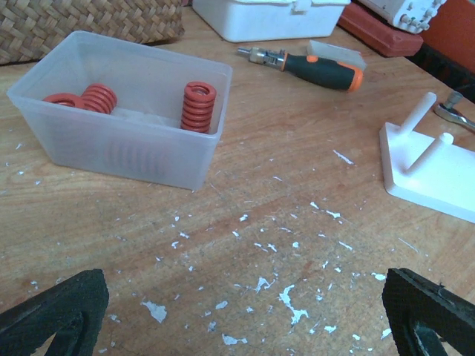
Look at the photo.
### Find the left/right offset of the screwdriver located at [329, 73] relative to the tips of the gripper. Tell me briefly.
Maybe 11.9 cm to the right.

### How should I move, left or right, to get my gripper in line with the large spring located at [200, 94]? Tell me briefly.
Pretty sure it's left.

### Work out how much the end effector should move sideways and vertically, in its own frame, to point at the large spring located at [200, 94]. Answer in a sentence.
The gripper should go 4.2 cm to the left and 2.8 cm up.

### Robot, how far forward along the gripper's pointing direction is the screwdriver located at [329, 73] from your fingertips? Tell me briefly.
36.8 cm ahead.

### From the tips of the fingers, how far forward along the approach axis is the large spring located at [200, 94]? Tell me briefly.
20.7 cm in the pointing direction.

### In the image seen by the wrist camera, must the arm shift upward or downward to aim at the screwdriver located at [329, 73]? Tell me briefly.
Up.

